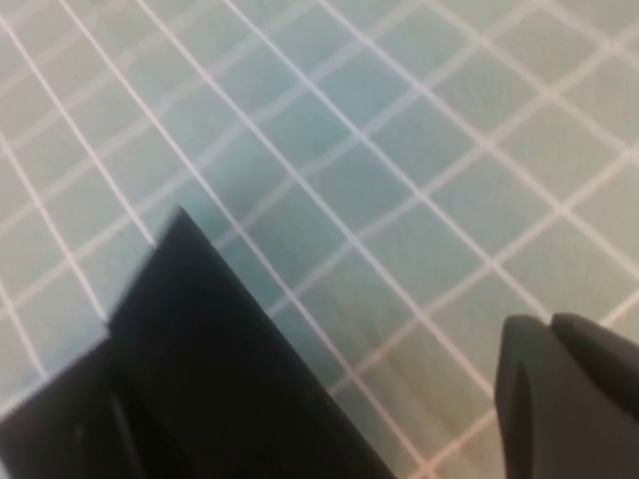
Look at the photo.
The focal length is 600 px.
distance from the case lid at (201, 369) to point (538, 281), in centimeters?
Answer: around 15.0 centimeters
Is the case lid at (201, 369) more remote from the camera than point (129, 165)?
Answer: no
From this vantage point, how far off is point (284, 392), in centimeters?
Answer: around 20.8 centimeters
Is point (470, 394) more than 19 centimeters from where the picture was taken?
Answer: yes
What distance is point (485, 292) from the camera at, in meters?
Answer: around 0.272 meters
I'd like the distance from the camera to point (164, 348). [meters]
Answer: around 0.234 meters
